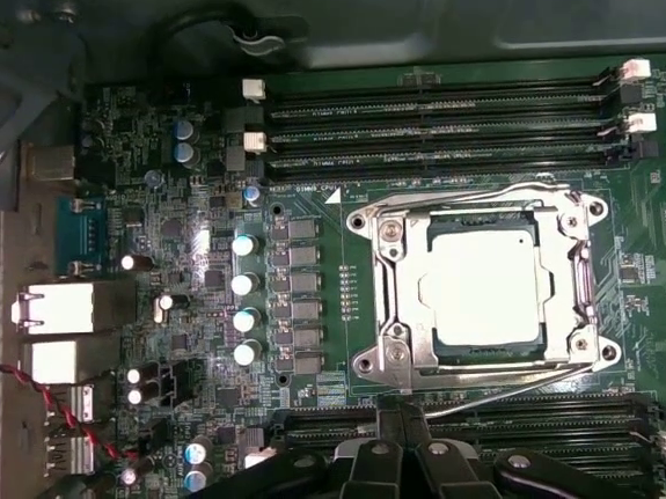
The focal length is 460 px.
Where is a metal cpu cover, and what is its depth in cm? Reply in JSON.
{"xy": [478, 270], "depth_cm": 17.2}
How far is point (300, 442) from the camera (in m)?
0.171
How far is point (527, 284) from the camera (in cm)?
17.1
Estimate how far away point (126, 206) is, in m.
0.185
